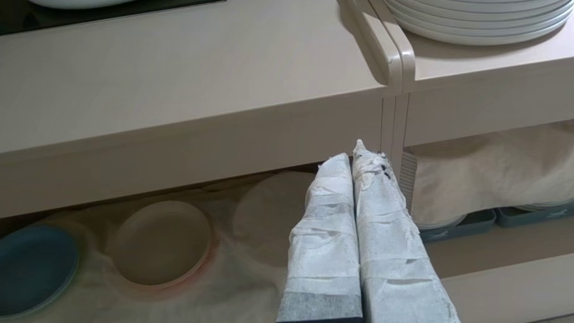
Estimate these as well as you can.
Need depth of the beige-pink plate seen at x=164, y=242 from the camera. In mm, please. 818 millimetres
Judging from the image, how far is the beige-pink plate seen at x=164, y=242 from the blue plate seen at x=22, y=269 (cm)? 28.4 centimetres
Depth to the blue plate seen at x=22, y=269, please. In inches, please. 32.1 inches
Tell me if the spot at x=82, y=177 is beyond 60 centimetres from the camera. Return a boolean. false
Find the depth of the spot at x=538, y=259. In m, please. 0.748 metres
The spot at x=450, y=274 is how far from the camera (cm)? 74.9 centimetres
